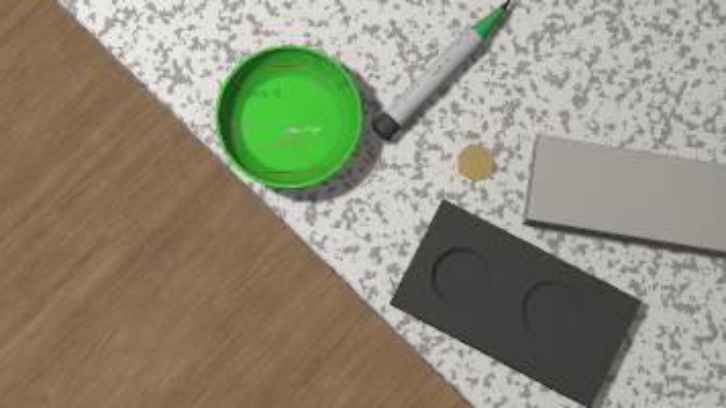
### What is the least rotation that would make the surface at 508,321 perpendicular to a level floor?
~90 deg

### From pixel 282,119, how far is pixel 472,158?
~4.9 in

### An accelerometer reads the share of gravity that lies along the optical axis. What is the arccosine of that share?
~9 deg

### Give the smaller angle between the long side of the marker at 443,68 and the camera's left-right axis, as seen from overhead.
~46 deg

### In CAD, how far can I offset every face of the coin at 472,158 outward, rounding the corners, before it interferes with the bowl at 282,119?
~2.7 in

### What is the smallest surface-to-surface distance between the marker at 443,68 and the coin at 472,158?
~1.5 in

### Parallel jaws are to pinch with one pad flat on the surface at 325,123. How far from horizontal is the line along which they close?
~89 deg

